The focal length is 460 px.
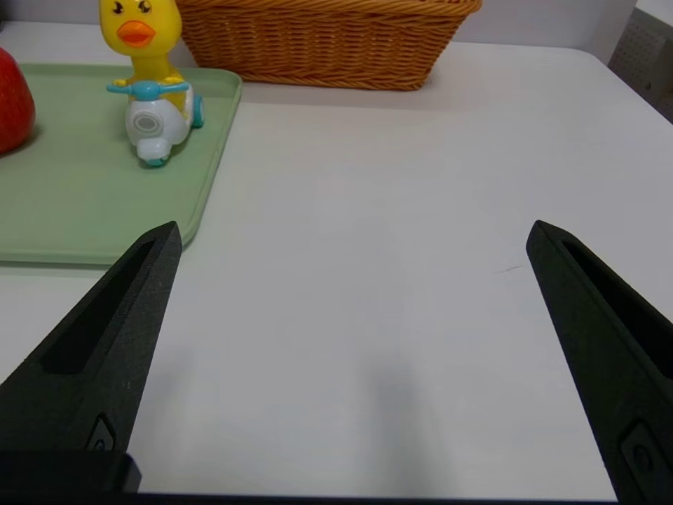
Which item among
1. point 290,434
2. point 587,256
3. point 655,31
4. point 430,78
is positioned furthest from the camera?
point 655,31

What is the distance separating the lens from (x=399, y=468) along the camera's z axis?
18.4 centimetres

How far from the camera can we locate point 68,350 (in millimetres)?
76

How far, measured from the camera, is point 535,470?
0.19m

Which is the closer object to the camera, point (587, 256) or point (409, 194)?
point (587, 256)

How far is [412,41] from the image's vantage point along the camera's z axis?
0.41 metres

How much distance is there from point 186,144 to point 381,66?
0.20 m

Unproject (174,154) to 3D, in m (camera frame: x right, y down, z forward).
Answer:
(-0.124, -0.075, 0.341)

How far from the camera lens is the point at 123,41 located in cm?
27.9

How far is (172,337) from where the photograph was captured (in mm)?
222

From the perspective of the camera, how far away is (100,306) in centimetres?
8.5

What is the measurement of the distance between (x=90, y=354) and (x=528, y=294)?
23.9 cm

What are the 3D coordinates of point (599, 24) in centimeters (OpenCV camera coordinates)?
(32.8, -28.6, 58.4)

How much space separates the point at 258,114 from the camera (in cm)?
40.2

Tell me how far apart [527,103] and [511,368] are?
0.32 meters

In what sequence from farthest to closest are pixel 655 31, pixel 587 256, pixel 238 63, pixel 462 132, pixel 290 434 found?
pixel 655 31 > pixel 238 63 > pixel 462 132 > pixel 290 434 > pixel 587 256

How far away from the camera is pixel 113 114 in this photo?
0.38 metres

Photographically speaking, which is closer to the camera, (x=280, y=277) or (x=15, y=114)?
(x=280, y=277)

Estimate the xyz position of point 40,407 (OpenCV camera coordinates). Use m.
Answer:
(-0.043, 0.022, 0.063)

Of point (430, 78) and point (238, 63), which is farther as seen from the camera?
point (430, 78)

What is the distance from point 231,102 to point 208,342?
26.6 cm

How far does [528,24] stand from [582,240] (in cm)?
39.1

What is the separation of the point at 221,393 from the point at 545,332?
16.7 cm
